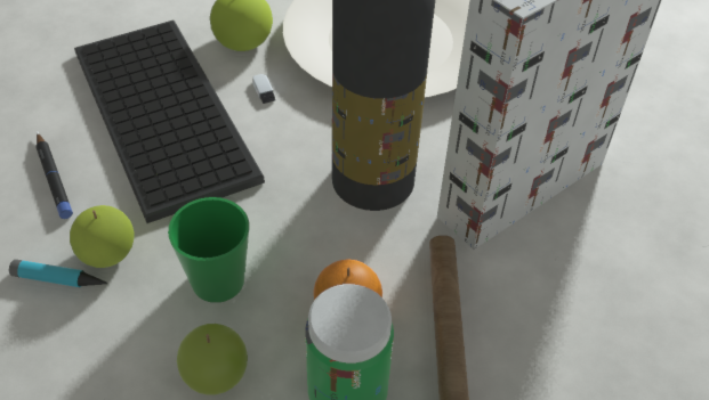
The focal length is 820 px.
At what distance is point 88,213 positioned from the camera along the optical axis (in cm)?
76.3

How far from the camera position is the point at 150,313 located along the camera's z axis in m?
0.756

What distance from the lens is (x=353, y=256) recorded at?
806mm

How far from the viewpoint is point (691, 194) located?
0.870 metres

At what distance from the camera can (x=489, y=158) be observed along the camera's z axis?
2.363ft

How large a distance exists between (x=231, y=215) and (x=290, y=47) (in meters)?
0.306

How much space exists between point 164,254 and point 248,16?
31.9 cm

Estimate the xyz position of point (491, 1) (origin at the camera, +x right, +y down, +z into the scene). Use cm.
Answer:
(10.3, -15.0, 62.1)

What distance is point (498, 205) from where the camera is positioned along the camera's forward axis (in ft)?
2.577

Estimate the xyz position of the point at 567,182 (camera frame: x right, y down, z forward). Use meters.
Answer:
(0.221, -0.018, 0.864)

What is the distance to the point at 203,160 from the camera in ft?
2.841

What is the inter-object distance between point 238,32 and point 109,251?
1.097ft

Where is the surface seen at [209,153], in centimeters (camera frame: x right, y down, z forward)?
(-15.5, -5.0, 87.0)

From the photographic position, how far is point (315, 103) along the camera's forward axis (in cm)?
95.0

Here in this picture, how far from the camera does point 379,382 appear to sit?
649mm

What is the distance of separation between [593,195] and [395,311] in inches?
10.08
